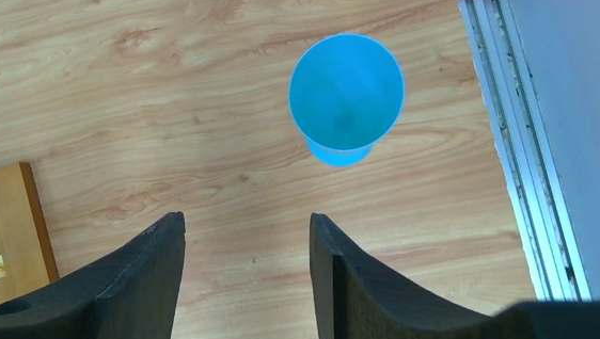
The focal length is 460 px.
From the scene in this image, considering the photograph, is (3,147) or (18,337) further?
(3,147)

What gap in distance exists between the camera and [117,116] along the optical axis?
1.656 feet

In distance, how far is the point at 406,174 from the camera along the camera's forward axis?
1.583ft

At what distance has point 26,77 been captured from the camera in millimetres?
515

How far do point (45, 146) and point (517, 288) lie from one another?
528 millimetres

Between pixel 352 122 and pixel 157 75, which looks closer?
pixel 352 122

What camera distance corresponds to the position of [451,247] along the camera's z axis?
1.555 ft

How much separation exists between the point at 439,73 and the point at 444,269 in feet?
0.66

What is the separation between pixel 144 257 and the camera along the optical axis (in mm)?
101

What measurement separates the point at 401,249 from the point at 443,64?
0.649ft

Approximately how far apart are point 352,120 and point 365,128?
32mm

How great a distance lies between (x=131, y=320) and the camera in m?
0.09

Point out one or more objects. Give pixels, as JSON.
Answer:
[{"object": "blue glass", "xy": [345, 102]}]

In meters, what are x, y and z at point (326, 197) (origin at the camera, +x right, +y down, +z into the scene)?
(0.026, 0.029, 0.485)

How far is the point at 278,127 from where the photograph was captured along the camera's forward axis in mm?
494

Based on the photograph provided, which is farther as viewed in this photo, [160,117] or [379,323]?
[160,117]

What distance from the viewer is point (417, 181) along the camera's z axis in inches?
18.94

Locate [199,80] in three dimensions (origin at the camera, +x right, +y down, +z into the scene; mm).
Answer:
(-113, -100, 503)
